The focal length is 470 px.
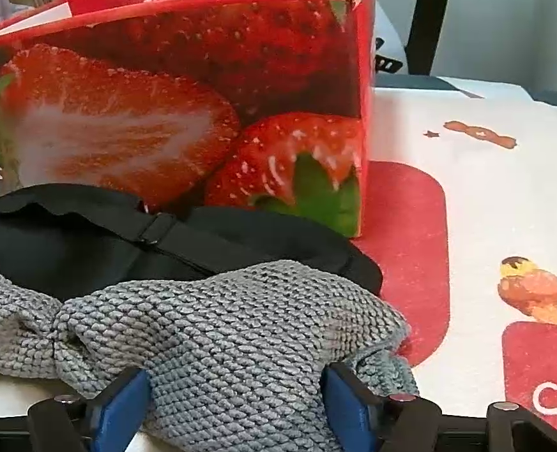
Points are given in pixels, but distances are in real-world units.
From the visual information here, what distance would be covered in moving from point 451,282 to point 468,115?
230mm

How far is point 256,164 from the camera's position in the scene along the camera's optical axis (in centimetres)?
24.1

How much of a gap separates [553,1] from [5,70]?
1.076 metres

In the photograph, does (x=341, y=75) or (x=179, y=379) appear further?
(x=341, y=75)

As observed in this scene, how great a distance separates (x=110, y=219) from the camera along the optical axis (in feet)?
0.814

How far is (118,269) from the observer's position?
9.13 inches

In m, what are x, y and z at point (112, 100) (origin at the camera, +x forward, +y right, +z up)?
(0.235, -0.086, 0.068)

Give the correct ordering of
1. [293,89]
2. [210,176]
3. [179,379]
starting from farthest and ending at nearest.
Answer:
[210,176] > [293,89] > [179,379]

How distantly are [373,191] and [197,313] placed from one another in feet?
0.618

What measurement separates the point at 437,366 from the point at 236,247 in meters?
0.111

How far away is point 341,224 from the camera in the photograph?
0.822ft

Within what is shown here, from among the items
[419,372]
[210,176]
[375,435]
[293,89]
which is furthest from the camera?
[210,176]

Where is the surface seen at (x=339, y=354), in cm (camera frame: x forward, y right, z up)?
(13.6, 1.8, -3.8)

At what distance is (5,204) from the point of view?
0.247 metres

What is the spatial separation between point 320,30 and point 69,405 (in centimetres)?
17.4

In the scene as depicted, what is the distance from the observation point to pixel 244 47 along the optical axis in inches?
8.09

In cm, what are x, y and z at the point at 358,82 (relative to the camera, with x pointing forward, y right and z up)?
(20.7, 3.7, 6.5)

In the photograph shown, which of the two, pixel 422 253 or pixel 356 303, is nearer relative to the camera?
pixel 356 303

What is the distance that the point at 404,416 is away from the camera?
0.085 m

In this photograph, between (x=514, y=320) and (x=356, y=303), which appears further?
(x=514, y=320)

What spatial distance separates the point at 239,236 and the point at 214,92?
7.4cm

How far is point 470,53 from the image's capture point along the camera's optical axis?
3.701ft

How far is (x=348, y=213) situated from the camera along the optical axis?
0.247 m
